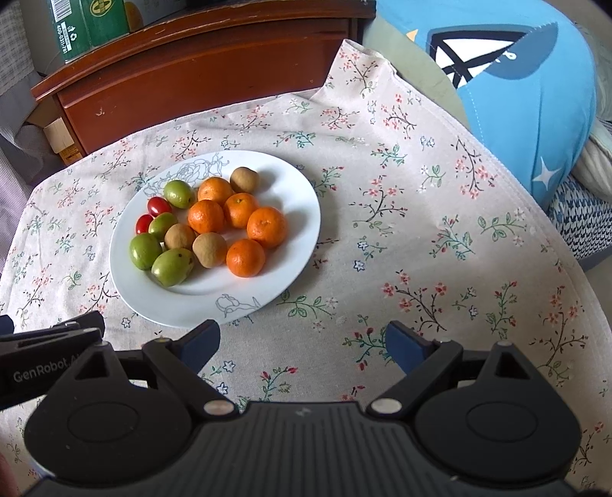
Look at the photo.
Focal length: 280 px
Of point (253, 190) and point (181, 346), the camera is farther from point (253, 190).
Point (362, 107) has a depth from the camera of 13 in.
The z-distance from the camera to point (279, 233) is 9 in.
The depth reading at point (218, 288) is 8 in.
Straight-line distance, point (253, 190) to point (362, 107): 8 in.
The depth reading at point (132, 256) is 8 in.
